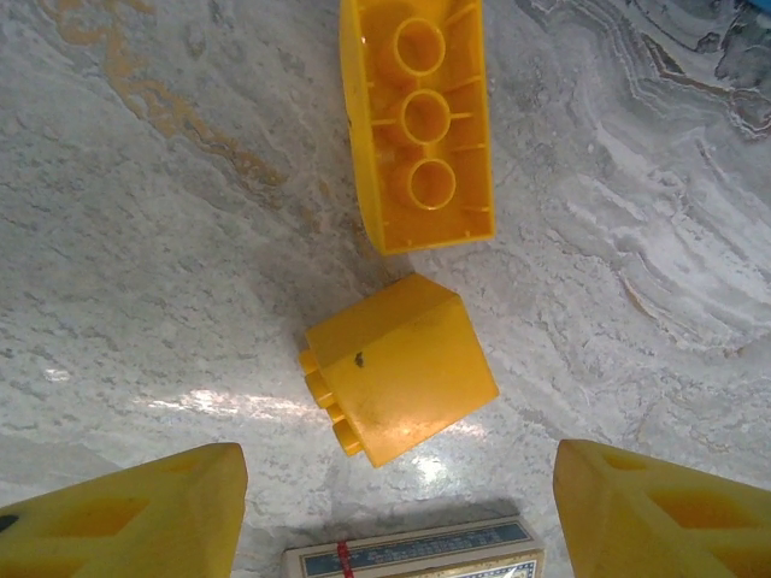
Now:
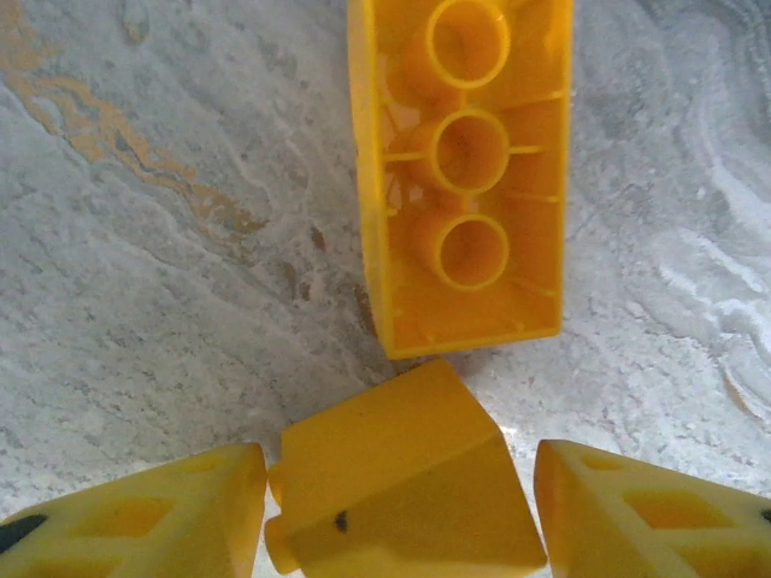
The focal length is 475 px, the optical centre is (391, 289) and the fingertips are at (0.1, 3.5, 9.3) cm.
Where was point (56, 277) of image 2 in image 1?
[142, 221]
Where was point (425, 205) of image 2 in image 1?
[398, 160]
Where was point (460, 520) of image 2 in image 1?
[438, 359]
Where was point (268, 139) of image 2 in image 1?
[287, 118]
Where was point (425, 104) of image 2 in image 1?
[395, 89]
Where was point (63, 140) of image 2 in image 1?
[148, 123]
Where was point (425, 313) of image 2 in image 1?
[404, 226]
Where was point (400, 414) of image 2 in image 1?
[391, 304]
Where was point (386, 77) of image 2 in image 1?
[368, 72]
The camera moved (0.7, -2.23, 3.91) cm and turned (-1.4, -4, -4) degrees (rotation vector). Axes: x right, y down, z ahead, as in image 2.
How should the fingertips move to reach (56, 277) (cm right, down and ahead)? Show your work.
In image 1: (142, 221)
Lens distortion: small
Corrected for the turn = (142, 221) rotated by (1.4, 4, 4) degrees = (187, 196)
Shift in x = 187 − 56 = 131 px
Pixels from centre = 187 − 391 = -204 px
Depth = (focal length × move right − pixels from centre × move ahead) / shift = (475 × 0.7 − (-204) × 3.91) / 131 = (332.5 − (-797.64)) / 131 = 1130.14 / 131 = 8.6 cm
Right of the camera = (x − centre x) × depth / focal length = (56 − 391) × 8.6 / 475 = -6.1 cm
Down from the camera = (y − centre y) × depth / focal length = (277 − 289) × 8.6 / 475 = -0.2 cm
Offset = (right, down, depth) − fingertips = (-6.1, -0.2, 8.6) − (0.1, 3.5, 9.3) = (-6.2, -3.7, -0.7) cm
Would the fingertips close on that exact spot? no
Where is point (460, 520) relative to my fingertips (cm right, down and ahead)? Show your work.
In image 1: (438, 359)
Lens distortion: small
Corrected for the turn = (438, 359) rotated by (1.4, 4, 4) degrees = (467, 352)
Shift in y = 352 − 520 = -168 px
Pixels from centre = 352 − 289 = 63 px
Depth = (focal length × move down − pixels from centre × move ahead) / shift = (475 × (-2.23) − 63 × 3.91) / (-168) = (-1059.25 − 246.33) / (-168) = -1305.58 / (-168) = 7.8 cm
Right of the camera = (x − centre x) × depth / focal length = (460 − 391) × 7.8 / 475 = 1.1 cm
Down from the camera = (y − centre y) × depth / focal length = (520 − 289) × 7.8 / 475 = 3.8 cm
Offset = (right, down, depth) − fingertips = (1.1, 3.8, 7.8) − (0.1, 3.5, 9.3) = (1.0, 0.3, -1.5) cm
Would the fingertips close on that exact spot? yes
